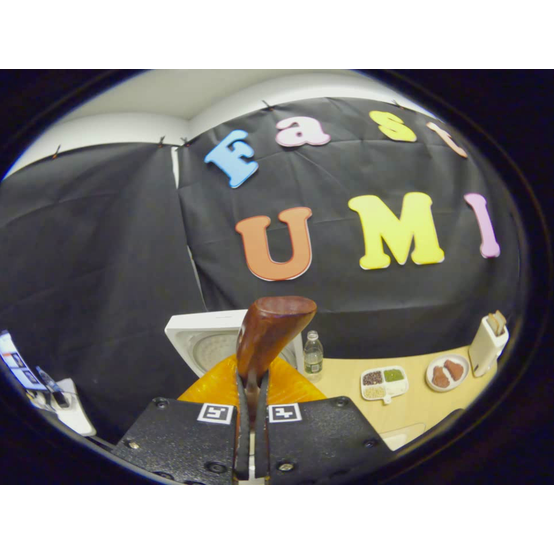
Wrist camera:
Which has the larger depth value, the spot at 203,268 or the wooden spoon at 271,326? spot at 203,268
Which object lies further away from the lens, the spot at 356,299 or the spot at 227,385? spot at 356,299
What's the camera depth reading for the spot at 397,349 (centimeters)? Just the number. 59.9
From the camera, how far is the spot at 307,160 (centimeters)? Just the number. 63.4
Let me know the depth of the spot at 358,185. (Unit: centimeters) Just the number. 60.3
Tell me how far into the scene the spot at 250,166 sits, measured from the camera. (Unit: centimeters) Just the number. 66.8
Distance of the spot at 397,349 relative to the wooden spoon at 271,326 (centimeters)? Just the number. 80.1
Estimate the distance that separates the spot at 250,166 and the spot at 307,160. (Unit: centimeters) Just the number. 25.1
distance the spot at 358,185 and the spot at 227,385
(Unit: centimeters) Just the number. 79.4
